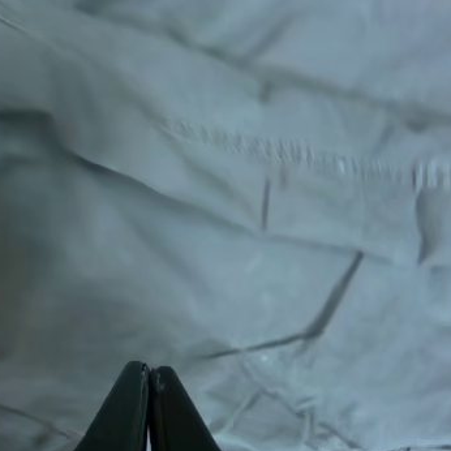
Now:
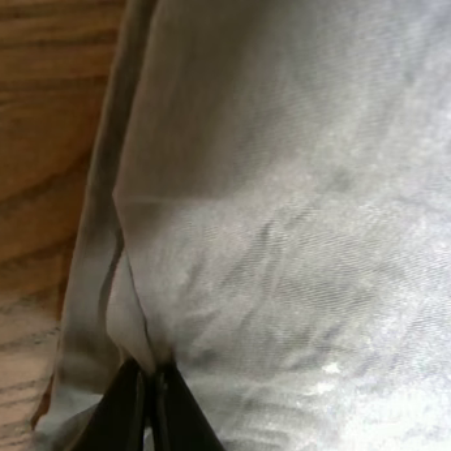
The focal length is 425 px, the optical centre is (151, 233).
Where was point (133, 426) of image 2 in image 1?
on the gripper
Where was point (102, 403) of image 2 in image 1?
on the gripper
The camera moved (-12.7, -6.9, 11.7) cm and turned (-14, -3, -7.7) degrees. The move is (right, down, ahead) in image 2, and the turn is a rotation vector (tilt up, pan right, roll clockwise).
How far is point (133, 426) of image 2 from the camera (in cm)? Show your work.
Match in image 1: it moves with the camera, so can't triangulate
Depth by eye ≈ 6.6 cm
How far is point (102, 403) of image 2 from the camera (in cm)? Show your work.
Match in image 1: it moves with the camera, so can't triangulate
Depth by eye ≈ 7.2 cm
